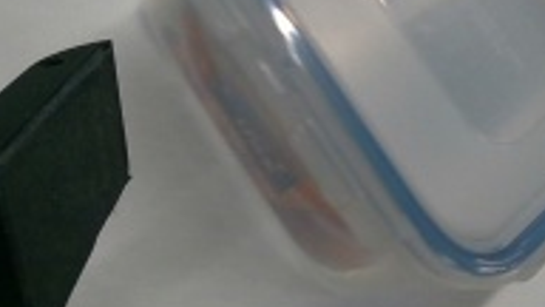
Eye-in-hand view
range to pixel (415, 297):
19.1 cm
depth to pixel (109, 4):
18.9 cm
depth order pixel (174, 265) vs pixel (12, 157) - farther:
pixel (174, 265)
